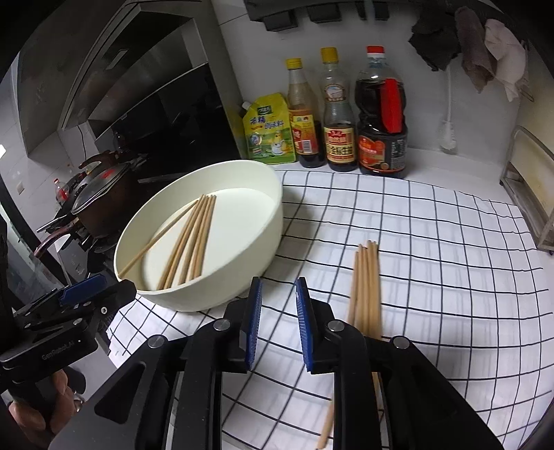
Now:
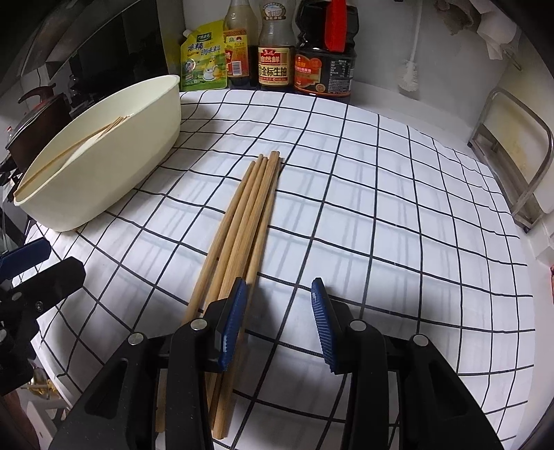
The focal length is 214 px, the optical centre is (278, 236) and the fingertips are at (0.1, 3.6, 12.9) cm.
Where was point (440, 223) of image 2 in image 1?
[483, 276]
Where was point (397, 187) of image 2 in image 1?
[453, 255]
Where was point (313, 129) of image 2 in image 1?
[388, 211]
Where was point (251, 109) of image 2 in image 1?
[334, 193]
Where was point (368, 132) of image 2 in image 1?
[428, 206]
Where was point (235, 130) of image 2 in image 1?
[329, 217]
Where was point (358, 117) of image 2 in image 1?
[419, 193]
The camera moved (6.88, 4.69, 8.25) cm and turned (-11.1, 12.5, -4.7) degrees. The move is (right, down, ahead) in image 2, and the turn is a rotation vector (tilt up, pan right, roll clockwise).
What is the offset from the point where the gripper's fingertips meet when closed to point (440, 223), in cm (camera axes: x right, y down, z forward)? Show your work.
In image 1: (483, 276)
Lens distortion: too large to triangulate
Estimated depth ≈ 16.8 cm
Right of the camera ≈ 16.2 cm
Down from the camera ≈ -1.3 cm
From the fingertips = (right, down, depth) - fingertips = (16.2, -1.3, 16.8) - (0.1, 3.6, 12.9) = (16.1, -4.9, 3.9) cm
Between the fingers? no
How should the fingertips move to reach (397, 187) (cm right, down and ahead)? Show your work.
In image 1: (453, 255)
Lens distortion: too large to triangulate
Estimated depth ≈ 19.4 cm
Right of the camera ≈ 12.5 cm
Down from the camera ≈ -5.1 cm
From the fingertips = (right, down, depth) - fingertips = (12.5, -5.1, 19.4) - (0.1, 3.6, 12.9) = (12.4, -8.7, 6.5) cm
Between the fingers? no
